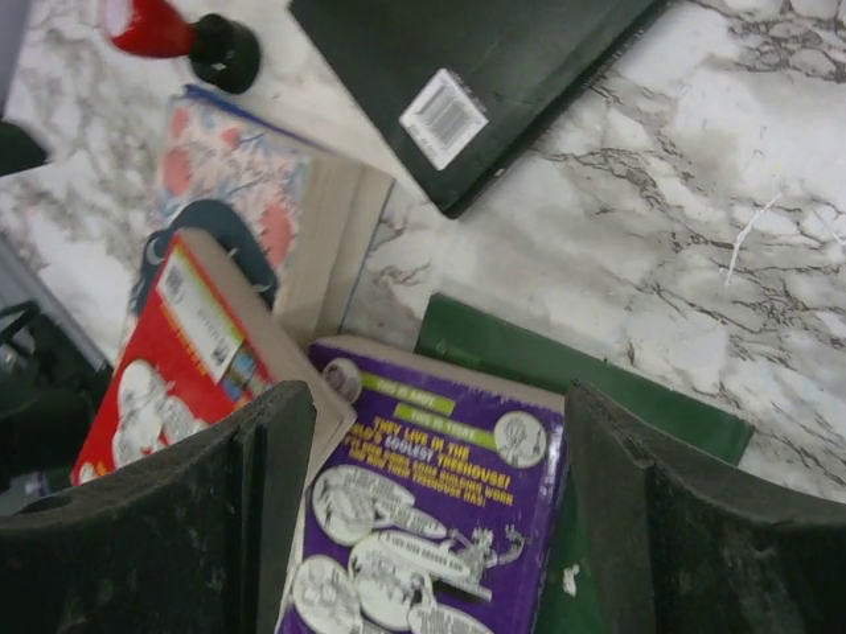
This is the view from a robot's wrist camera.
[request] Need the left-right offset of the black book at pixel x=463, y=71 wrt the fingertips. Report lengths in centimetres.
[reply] Right 0.9 cm
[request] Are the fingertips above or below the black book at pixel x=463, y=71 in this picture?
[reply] Below
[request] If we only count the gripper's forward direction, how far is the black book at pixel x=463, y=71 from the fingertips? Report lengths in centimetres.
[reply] 17.0 cm
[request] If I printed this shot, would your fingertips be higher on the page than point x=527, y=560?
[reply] Yes
